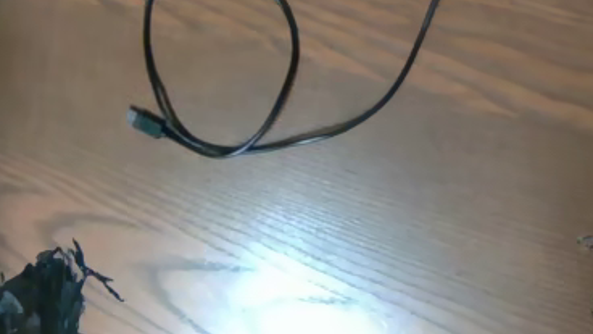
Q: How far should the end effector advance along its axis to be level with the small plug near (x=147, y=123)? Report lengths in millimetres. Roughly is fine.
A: About 343 millimetres
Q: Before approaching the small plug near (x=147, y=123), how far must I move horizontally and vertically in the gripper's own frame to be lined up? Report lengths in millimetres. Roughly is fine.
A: Left by 161 millimetres, then down by 130 millimetres
